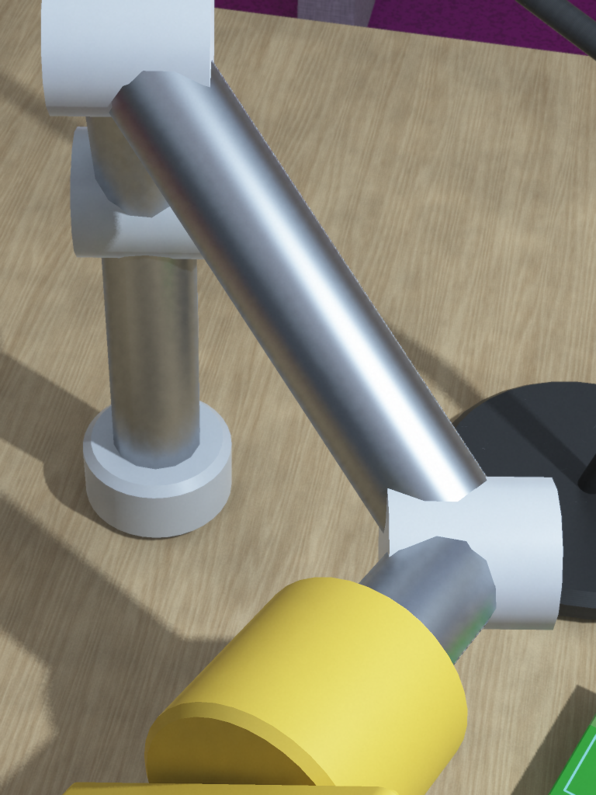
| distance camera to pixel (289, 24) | 44.8 in |
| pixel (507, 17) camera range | 107.4 in |
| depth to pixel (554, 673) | 30.5 in |
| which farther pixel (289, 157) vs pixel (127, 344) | Pixel (289, 157) |
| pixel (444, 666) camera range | 20.7 in |
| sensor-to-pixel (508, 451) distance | 33.3 in |
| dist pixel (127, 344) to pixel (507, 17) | 82.2 in |
